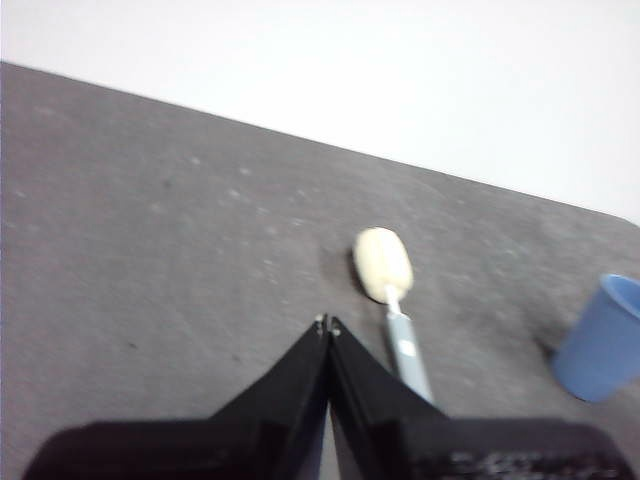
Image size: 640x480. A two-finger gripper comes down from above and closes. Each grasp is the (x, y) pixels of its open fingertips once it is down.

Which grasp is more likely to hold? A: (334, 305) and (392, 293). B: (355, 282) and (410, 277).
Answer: B

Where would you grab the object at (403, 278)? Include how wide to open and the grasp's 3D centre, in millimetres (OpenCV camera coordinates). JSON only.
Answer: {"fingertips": [[372, 309], [406, 312]], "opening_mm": 39, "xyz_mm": [60, 67, 434]}

